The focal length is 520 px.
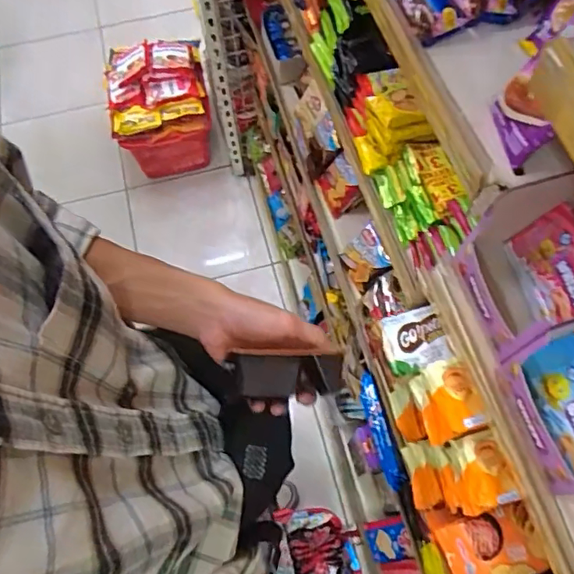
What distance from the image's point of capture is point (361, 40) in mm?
609

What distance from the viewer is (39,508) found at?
0.850 feet

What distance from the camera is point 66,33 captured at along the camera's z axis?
2042mm

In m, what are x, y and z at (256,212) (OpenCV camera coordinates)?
(-0.090, -0.224, 1.569)

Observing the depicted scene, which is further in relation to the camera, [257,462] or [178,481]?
[257,462]

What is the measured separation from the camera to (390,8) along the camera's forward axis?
451 mm

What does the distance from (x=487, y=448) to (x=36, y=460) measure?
0.404m

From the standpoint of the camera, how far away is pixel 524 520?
1.686 ft

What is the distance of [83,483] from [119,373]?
0.358ft

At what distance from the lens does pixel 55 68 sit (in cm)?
213.4

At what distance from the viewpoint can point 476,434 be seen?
1.674ft

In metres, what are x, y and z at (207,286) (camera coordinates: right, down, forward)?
(-0.072, 0.000, 0.467)

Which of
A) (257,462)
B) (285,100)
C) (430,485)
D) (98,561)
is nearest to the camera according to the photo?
(98,561)

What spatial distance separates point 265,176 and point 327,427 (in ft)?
2.406

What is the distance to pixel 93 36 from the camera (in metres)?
2.044

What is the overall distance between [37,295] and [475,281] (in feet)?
1.141

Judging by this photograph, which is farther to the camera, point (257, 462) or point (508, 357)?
point (257, 462)

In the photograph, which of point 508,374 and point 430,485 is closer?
point 508,374

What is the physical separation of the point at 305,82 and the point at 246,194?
0.652m

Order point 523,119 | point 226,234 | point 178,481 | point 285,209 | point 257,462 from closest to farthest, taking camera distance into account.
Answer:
1. point 523,119
2. point 178,481
3. point 257,462
4. point 285,209
5. point 226,234

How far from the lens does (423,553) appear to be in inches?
30.84

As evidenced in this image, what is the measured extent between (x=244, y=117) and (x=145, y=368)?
3.974ft

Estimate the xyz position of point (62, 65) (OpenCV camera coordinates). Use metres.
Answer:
(-0.914, -0.901, 2.119)
